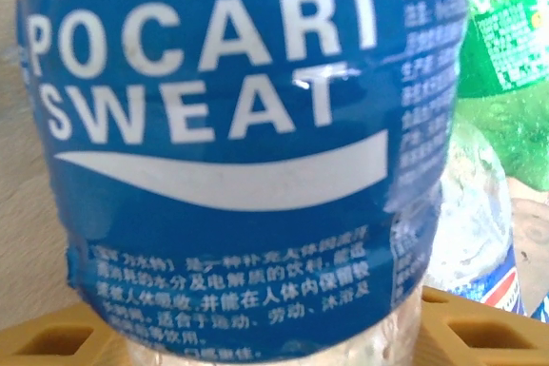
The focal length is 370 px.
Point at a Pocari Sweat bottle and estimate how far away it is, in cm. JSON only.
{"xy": [243, 95], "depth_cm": 3.9}
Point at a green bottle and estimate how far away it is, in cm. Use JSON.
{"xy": [515, 92], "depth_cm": 11.0}
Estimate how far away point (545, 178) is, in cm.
14.0
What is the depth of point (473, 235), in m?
0.11
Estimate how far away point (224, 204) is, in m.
0.04
